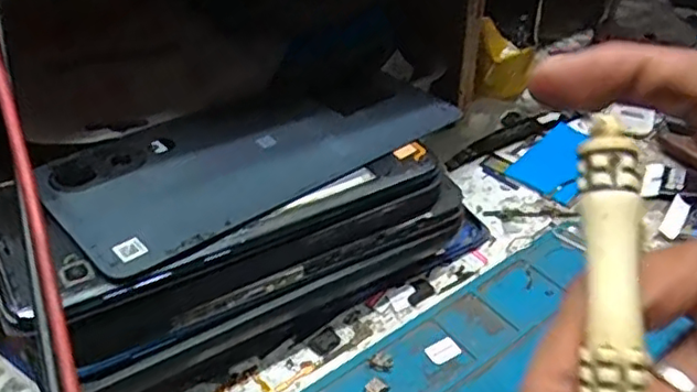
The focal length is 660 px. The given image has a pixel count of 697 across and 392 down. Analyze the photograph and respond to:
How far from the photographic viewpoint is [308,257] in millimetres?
239

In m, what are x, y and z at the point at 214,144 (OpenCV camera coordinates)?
(-0.051, -0.020, 0.253)

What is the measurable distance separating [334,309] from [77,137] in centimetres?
12.4

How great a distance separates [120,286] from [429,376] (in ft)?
0.396

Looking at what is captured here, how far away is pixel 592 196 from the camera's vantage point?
0.144m

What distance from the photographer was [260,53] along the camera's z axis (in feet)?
1.015

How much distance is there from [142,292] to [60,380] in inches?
2.09

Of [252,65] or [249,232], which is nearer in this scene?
[249,232]

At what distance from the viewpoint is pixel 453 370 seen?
25.4 cm

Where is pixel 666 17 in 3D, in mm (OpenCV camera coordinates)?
(212, -119, 440)

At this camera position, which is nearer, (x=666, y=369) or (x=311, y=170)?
(x=666, y=369)

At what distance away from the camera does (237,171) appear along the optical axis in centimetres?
24.0

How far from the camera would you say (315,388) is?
249 millimetres

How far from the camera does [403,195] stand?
0.246 metres

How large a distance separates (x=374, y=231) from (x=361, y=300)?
46 millimetres

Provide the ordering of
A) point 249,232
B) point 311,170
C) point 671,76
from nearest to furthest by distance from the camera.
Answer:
1. point 671,76
2. point 249,232
3. point 311,170

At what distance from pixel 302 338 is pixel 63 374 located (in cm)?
12.8

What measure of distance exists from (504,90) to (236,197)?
0.215 metres

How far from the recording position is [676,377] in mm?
153

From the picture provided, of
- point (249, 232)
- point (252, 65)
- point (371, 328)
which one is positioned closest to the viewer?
point (249, 232)

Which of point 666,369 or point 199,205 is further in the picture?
point 199,205

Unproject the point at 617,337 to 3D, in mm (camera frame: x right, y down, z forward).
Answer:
(55, 29, 135)

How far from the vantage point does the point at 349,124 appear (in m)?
0.268
